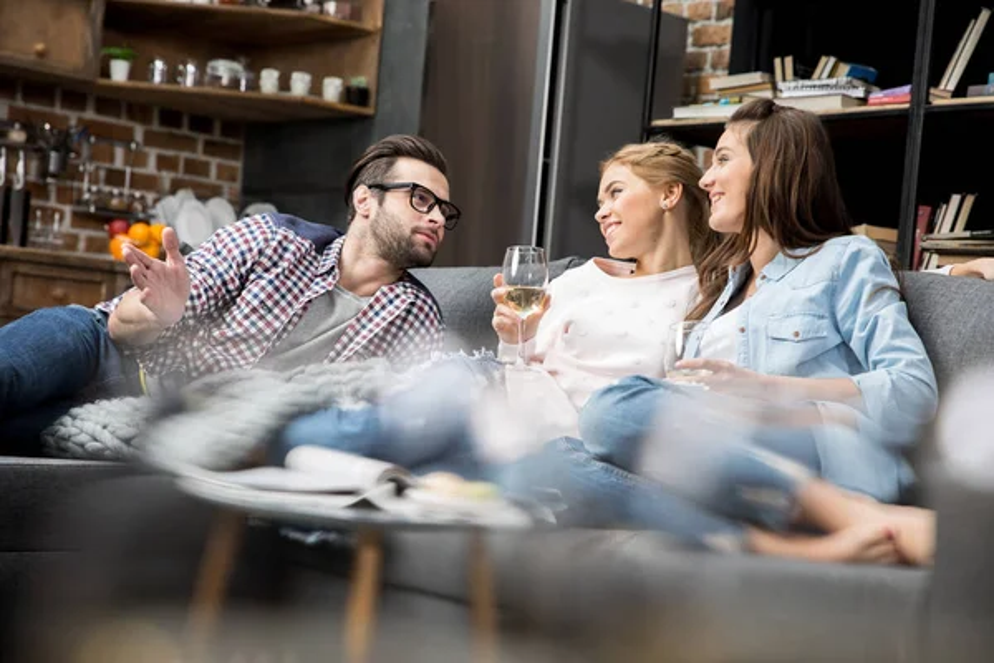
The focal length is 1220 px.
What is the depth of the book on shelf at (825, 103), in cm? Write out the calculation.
Edges: (781, 105), (862, 100)
Physical span ≈ 19.2 cm
Span in the image = √((862 - 781)² + (105 - 100)²) = 81 px
Distance = focal length · physical span / span in the image = 1220 · 19.2 / 81 = 289.2 cm
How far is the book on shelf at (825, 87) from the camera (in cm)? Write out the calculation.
Edges: (777, 87), (874, 87)
Physical span ≈ 22.9 cm
Span in the image = 874 - 777 = 97 px
Distance = focal length · physical span / span in the image = 1220 · 22.9 / 97 = 288.0 cm
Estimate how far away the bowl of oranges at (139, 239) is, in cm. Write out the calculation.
Edges: (108, 227), (166, 226)
Physical span ≈ 16.0 cm
Span in the image = √((166 - 108)² + (227 - 226)²) = 58 px
Distance = focal length · physical span / span in the image = 1220 · 16.0 / 58 = 336.6 cm
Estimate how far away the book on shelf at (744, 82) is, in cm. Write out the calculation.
Edges: (709, 85), (772, 76)
Physical span ≈ 16.6 cm
Span in the image = √((772 - 709)² + (85 - 76)²) = 64 px
Distance = focal length · physical span / span in the image = 1220 · 16.6 / 64 = 316.4 cm
